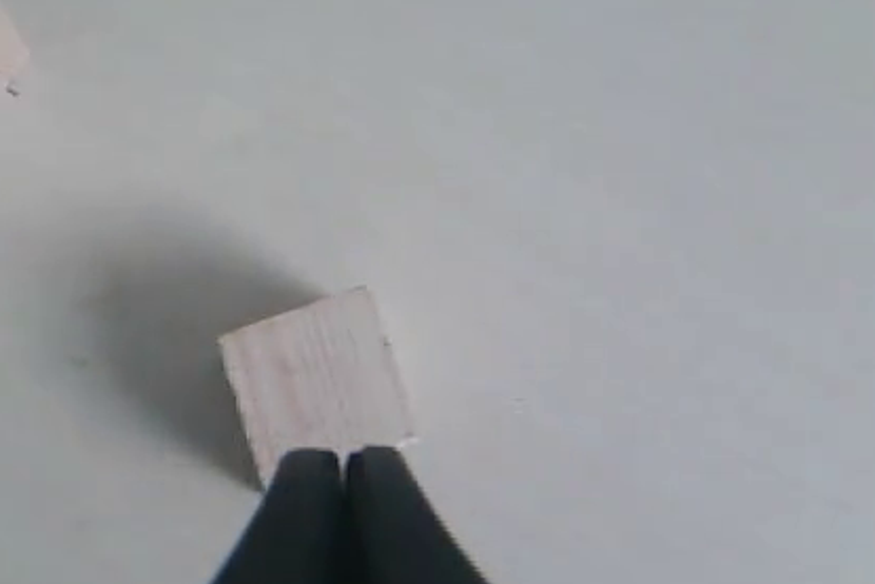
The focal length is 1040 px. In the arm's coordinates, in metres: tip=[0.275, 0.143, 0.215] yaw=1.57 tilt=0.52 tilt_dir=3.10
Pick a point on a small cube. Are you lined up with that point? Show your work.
Small cube: at (313, 372)
Going straight down, the gripper lands at: (305, 450)
Gap right in the image: about 0.001 m
Gap up in the image: about 0.025 m
Image right, in the arm's axes = (cos(yaw), sin(yaw)) = (cos(1.57), sin(1.57)) = (0.001, 1.000)
Image up, in the arm's axes = (-sin(yaw), cos(yaw)) = (-1.000, 0.001)
Move = gap right * image right + gap up * image up = 0.001 * (0.001, 1.000) + 0.025 * (-1.000, 0.001) = (-0.025, 0.001) m
New position = tip + move = (0.275, 0.143) + (-0.025, 0.001) = (0.250, 0.144) m
Distance to move = sqrt((-0.025)^2 + 0.001^2) = 0.025 m
Lined up (within 0.02 m)? 0.025 >= 0.02, so no
